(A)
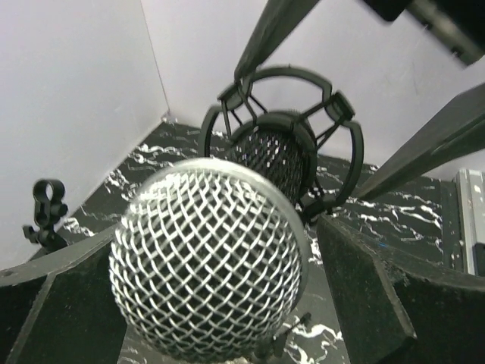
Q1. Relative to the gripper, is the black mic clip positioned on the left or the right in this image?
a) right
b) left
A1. b) left

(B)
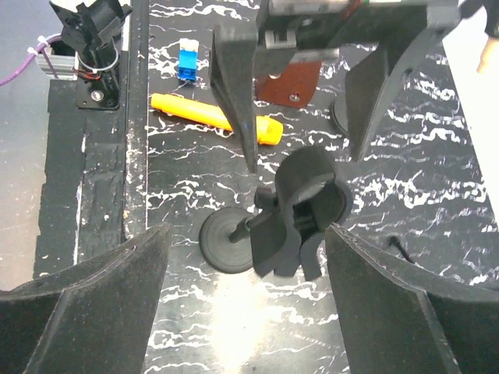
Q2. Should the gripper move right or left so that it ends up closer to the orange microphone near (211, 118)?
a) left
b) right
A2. a) left

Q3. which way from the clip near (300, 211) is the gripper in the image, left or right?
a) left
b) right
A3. a) left

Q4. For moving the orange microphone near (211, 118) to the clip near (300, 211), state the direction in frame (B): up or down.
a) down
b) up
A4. a) down

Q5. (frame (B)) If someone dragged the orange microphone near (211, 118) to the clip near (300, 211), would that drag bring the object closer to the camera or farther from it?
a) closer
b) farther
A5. a) closer

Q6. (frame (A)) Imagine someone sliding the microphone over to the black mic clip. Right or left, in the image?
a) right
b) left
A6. b) left

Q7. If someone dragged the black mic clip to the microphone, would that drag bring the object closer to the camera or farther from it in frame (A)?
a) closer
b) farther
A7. a) closer

